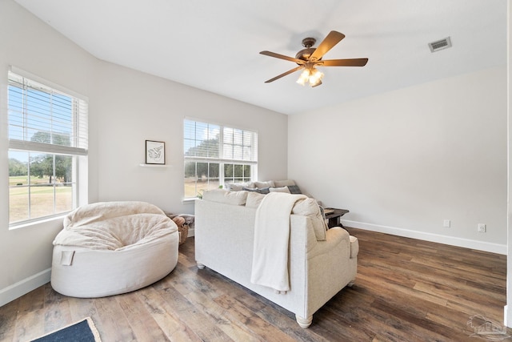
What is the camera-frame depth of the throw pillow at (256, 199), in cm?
206.8
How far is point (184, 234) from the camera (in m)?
3.45
